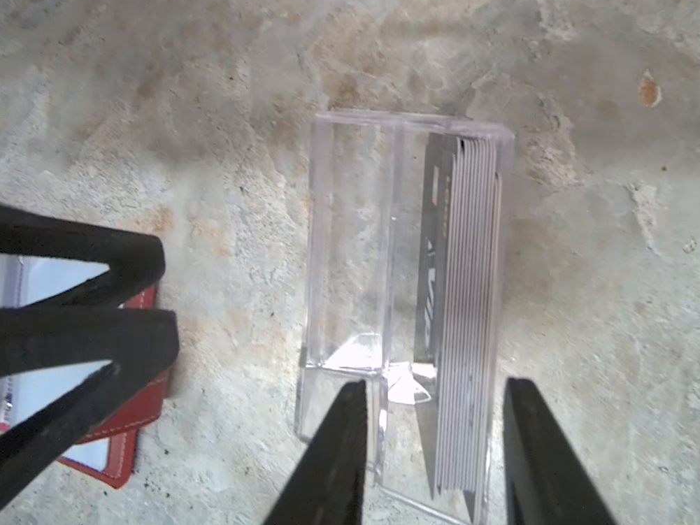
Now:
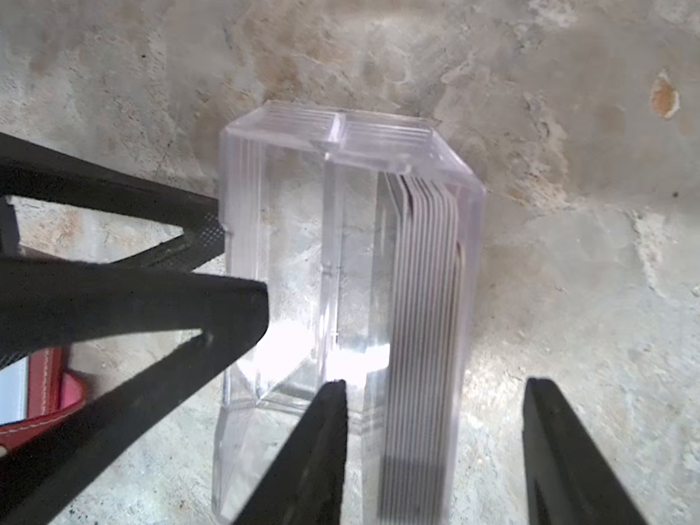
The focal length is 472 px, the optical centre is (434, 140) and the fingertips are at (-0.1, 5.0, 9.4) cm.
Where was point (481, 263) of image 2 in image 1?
[508, 234]
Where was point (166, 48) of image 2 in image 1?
[249, 71]
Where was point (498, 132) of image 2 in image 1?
[518, 125]
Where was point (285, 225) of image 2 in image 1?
[344, 211]
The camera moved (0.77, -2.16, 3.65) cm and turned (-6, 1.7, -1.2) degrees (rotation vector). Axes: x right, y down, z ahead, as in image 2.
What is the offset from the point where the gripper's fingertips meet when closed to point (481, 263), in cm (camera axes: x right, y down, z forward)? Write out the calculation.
Match in image 1: (508, 234)
Lens distortion: small
Without the rotation = (508, 234) rotated by (6, -1.7, 1.2) degrees = (491, 185)
Disparity in y = 185 - 263 = -78 px
Pixels from centre = 185 - 140 = 45 px
Depth = (focal length · move down - pixels from centre · move ahead) / disparity = (472 · (-2.16) - 45 · 3.65) / (-78) = (-1019.52 - 164.25) / (-78) = -1183.77 / (-78) = 15.2 cm
Right of the camera ≈ 1.5 cm
Down from the camera ≈ 3.7 cm
From the fingertips = (right, down, depth) - fingertips = (1.5, 3.7, 15.2) - (-0.1, 5.0, 9.4) = (1.6, -1.3, 5.8) cm
If I closed now, would that point be between the fingertips? no
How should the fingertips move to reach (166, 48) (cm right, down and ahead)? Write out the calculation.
Match in image 1: (249, 71)
Lens distortion: small
Without the rotation = (249, 71) rotated by (6, -1.7, 1.2) degrees = (230, 14)
Disparity in x = 230 - 166 = 64 px
Pixels from centre = 230 - 434 = -204 px
Depth = (focal length · move right - pixels from centre · move ahead) / disparity = (472 · 0.77 - (-204) · 3.65) / 64 = (363.44 - (-744.6)) / 64 = 1108.04 / 64 = 17.3 cm
Right of the camera ≈ -9.8 cm
Down from the camera ≈ -3.2 cm
From the fingertips = (right, down, depth) - fingertips = (-9.8, -3.2, 17.3) - (-0.1, 5.0, 9.4) = (-9.7, -8.2, 7.9) cm
If I closed now, would that point be between the fingertips? no
